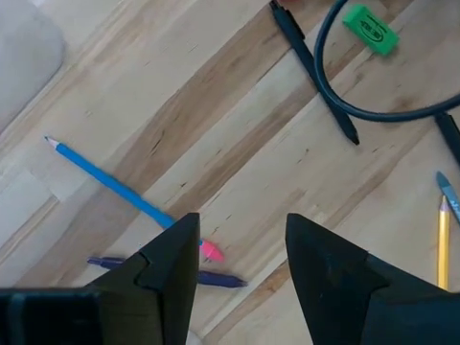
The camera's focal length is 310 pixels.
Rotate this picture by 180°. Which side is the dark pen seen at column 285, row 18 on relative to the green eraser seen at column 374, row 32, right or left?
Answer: right
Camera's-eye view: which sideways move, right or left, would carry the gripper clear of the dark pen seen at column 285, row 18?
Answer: left
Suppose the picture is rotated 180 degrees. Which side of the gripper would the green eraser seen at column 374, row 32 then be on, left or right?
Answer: left
